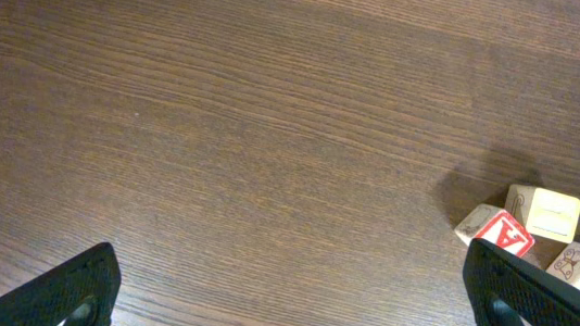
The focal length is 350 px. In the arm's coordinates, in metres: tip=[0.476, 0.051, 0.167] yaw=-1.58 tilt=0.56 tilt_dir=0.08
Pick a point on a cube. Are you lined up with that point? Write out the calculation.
Cube: pixel (545, 210)
Spot straight below the gripper: (305, 203)
Offset right in the image: about 0.159 m
Offset up in the image: about 0.000 m
Image right, in the arm's axes = (cos(yaw), sin(yaw)) = (cos(-1.58), sin(-1.58)) = (-0.009, -1.000)
Image up, in the arm's axes = (-sin(yaw), cos(yaw)) = (1.000, -0.009)
Move = offset right * image right + offset up * image up = 0.159 * (-0.009, -1.000) + 0.000 * (1.000, -0.009) = (-0.001, -0.159) m
Goal = tip + move = (0.476, 0.051) + (-0.001, -0.159) = (0.475, -0.108) m
Length of the move = sqrt((-0.001)^2 + (-0.159)^2) = 0.159 m
Lined up (within 0.02 m)? 0.159 >= 0.02, so no
